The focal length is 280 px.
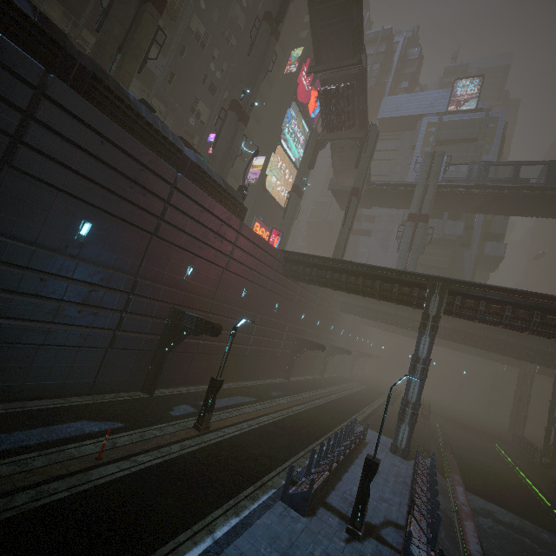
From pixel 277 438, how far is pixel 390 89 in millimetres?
84054

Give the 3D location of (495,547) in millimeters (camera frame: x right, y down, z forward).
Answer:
(10458, 12963, 13359)

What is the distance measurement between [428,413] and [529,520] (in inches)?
721

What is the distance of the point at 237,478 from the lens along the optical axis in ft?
34.5

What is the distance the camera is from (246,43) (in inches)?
1197

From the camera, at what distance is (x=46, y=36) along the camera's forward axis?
994cm

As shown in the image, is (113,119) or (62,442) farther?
(113,119)

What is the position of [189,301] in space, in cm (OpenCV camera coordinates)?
(-546, 143, 1722)

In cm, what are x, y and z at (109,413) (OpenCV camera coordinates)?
(-740, 595, 1223)

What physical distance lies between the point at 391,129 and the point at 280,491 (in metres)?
63.7

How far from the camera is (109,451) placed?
31.8 ft

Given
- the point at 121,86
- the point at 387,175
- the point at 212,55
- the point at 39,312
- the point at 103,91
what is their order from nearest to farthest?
the point at 39,312 → the point at 103,91 → the point at 121,86 → the point at 212,55 → the point at 387,175

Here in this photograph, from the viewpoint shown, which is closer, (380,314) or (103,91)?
(103,91)

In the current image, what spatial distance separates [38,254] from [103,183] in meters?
3.77

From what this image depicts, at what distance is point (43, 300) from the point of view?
36.3 ft

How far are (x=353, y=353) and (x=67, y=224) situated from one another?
181 ft

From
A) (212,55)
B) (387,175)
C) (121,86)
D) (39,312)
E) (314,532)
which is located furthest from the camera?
(387,175)

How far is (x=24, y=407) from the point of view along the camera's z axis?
10.7m

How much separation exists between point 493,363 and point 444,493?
5612 cm

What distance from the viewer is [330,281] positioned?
2342 cm

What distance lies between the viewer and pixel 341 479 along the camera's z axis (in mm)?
12930

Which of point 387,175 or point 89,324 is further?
point 387,175

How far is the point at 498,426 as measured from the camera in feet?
159
